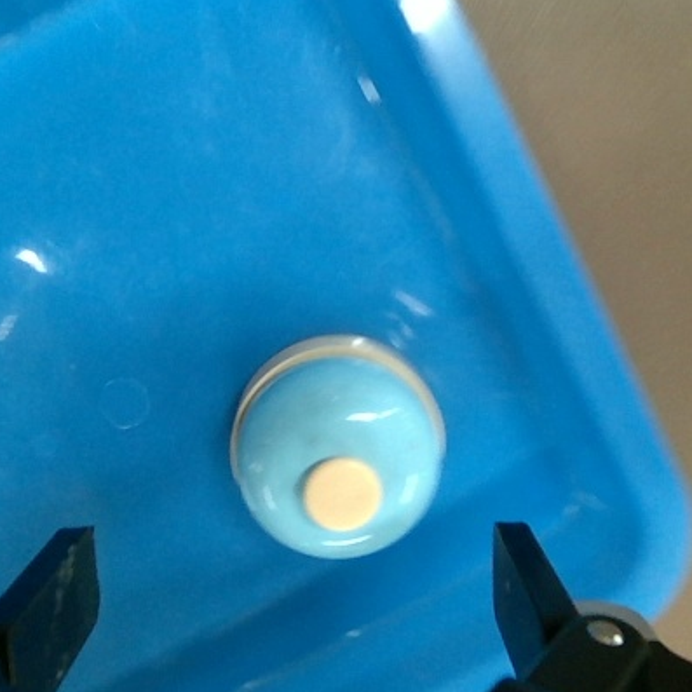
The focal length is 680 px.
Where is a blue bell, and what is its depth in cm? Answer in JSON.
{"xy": [335, 469], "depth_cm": 17.6}
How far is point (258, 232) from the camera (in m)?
0.20
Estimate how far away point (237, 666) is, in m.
0.23
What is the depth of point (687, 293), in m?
0.21
